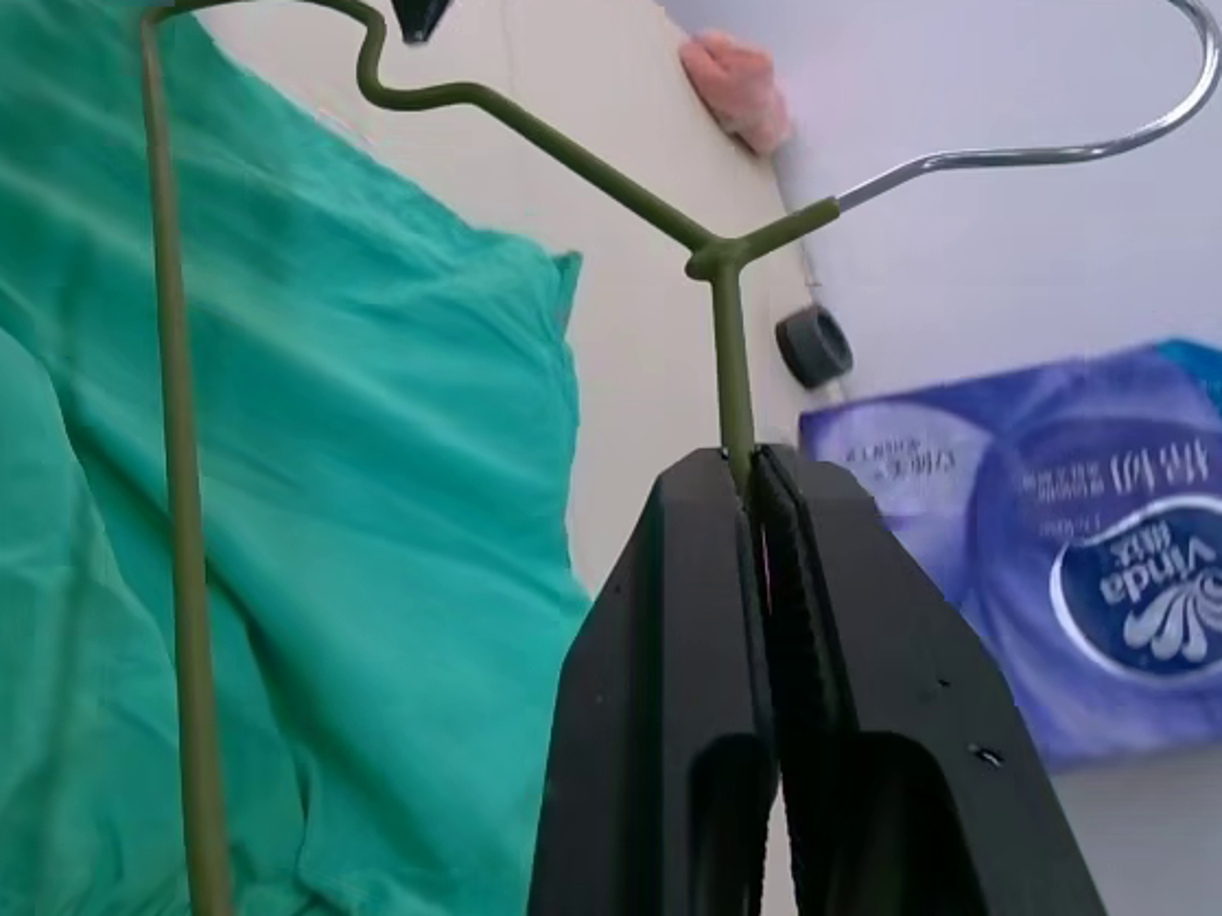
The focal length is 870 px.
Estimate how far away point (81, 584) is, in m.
0.177
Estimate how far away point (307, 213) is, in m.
0.316
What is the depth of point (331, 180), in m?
0.335
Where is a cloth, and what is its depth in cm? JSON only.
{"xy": [731, 73], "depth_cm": 76.7}
